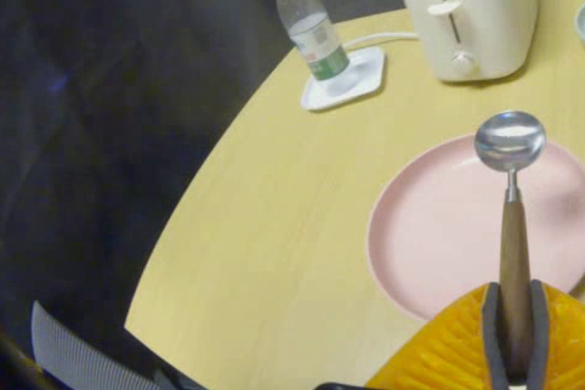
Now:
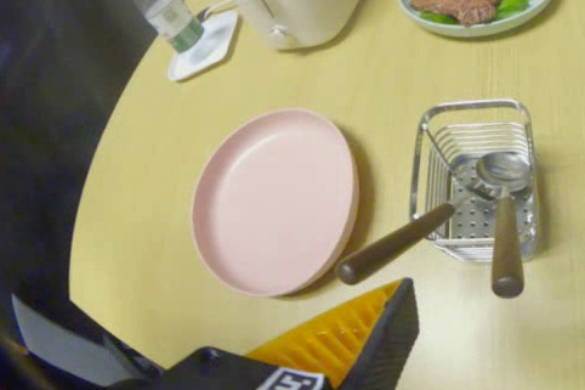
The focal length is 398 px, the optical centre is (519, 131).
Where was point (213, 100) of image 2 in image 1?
[367, 128]
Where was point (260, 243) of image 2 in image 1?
[450, 270]
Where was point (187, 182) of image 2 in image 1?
[338, 210]
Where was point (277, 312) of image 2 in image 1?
hidden
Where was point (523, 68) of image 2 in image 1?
out of view
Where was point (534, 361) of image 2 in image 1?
out of view
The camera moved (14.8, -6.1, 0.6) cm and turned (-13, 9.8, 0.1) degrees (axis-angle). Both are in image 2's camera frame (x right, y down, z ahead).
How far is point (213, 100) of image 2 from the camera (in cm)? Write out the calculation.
Match in image 1: (367, 128)
Lens distortion: too large to triangulate
Depth by eye ≈ 43.0 cm
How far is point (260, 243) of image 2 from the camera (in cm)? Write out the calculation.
Match in image 1: (450, 270)
Lens distortion: too large to triangulate
Depth by eye ≈ 31.2 cm
